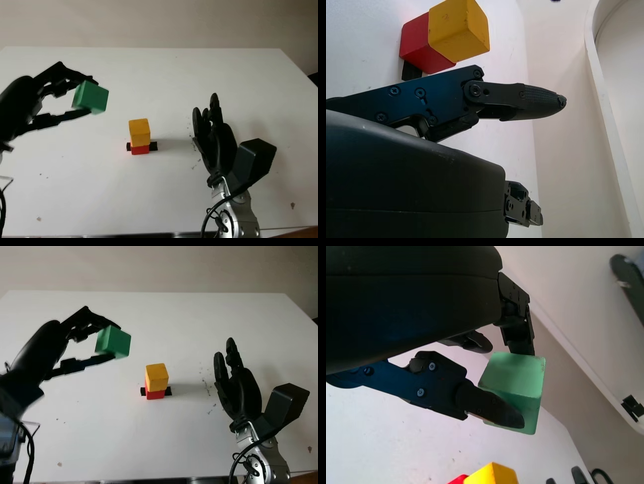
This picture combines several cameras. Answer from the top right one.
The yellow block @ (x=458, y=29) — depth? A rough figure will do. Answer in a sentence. The yellow block @ (x=458, y=29) has a depth from the camera of 0.18 meters.
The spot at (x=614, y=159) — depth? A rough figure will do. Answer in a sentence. The spot at (x=614, y=159) has a depth from the camera of 0.64 meters.
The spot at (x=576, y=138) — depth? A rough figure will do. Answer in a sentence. The spot at (x=576, y=138) has a depth from the camera of 0.74 meters.
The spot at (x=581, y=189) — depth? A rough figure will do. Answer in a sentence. The spot at (x=581, y=189) has a depth from the camera of 0.69 meters.
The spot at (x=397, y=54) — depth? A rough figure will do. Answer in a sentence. The spot at (x=397, y=54) has a depth from the camera of 0.22 meters.
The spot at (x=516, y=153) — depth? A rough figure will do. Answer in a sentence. The spot at (x=516, y=153) has a depth from the camera of 0.53 meters.
